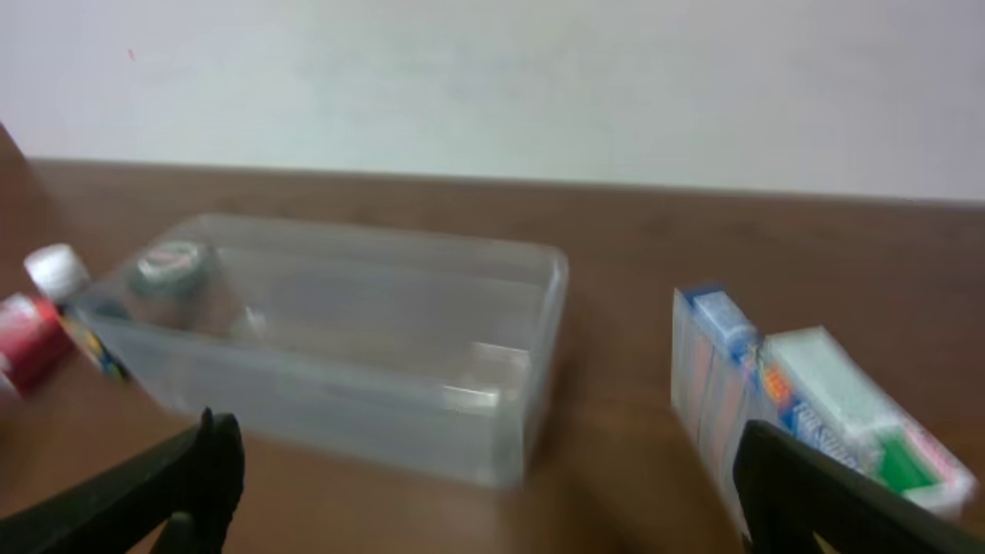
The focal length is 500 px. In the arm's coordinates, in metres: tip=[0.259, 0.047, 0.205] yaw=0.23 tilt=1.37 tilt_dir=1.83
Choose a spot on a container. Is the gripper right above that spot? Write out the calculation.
Container: at (360, 336)
Spot straight below the gripper: below the image
Gap right in the image ≈ -0.139 m
Gap up in the image ≈ 0.258 m
Image right, in the arm's axes = (cos(yaw), sin(yaw)) = (cos(0.23), sin(0.23)) = (0.974, 0.228)
Image up, in the arm's axes = (-sin(yaw), cos(yaw)) = (-0.228, 0.974)
Move = gap right × image right + gap up × image up = -0.139 × (0.974, 0.228) + 0.258 × (-0.228, 0.974) = (-0.194, 0.220) m
Goal = tip + move = (0.259, 0.047) + (-0.194, 0.220) = (0.065, 0.267) m
Distance to move = √((-0.194)² + 0.220²) = 0.293 m
Lined up (within 0.02 m)? 0.293 ≥ 0.02, so no
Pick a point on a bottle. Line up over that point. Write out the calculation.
Bottle: at (53, 263)
Spot straight below the gripper: below the image
Gap right in the image ≈ -0.330 m
Gap up in the image ≈ 0.233 m
Image right, in the arm's axes = (cos(yaw), sin(yaw)) = (cos(0.23), sin(0.23)) = (0.974, 0.228)
Image up, in the arm's axes = (-sin(yaw), cos(yaw)) = (-0.228, 0.974)
Move = gap right × image right + gap up × image up = -0.330 × (0.974, 0.228) + 0.233 × (-0.228, 0.974) = (-0.375, 0.152) m
Goal = tip + move = (0.259, 0.047) + (-0.375, 0.152) = (-0.116, 0.199) m
Distance to move = √((-0.375)² + 0.152²) = 0.405 m
Already lined up (within 0.02 m)? 0.405 ≥ 0.02, so no
